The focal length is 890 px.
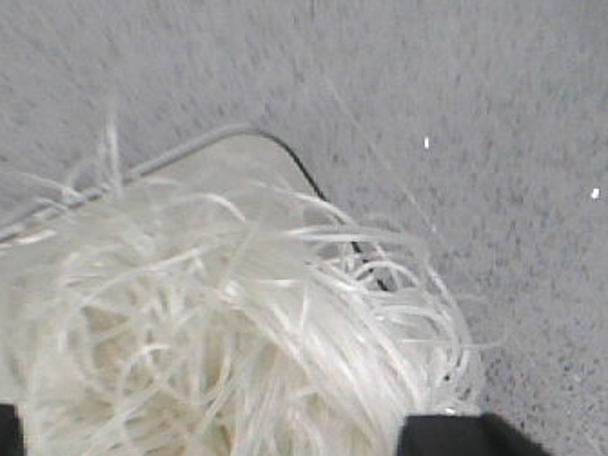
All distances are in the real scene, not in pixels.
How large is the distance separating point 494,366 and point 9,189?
203 millimetres

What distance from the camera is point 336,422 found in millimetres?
249

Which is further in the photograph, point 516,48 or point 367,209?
point 516,48

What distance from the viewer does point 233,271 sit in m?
0.237

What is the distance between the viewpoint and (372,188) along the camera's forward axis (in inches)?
15.10

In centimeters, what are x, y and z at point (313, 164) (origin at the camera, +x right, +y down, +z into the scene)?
(0.4, -2.7, 38.1)

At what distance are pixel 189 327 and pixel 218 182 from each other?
0.083m

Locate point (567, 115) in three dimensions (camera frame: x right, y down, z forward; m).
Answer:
(0.120, -0.051, 0.427)

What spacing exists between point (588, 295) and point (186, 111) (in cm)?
18.6

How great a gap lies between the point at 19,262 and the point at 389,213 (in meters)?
0.160

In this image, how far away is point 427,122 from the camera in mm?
406

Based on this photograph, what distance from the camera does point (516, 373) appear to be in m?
0.363

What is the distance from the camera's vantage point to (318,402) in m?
0.246

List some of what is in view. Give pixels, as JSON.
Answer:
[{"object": "vermicelli", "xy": [198, 396]}]

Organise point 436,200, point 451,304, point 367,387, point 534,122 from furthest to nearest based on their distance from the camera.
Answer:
1. point 534,122
2. point 436,200
3. point 451,304
4. point 367,387

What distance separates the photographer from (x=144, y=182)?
12.34 inches

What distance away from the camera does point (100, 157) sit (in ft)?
1.160

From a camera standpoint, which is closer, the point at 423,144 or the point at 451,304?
the point at 451,304
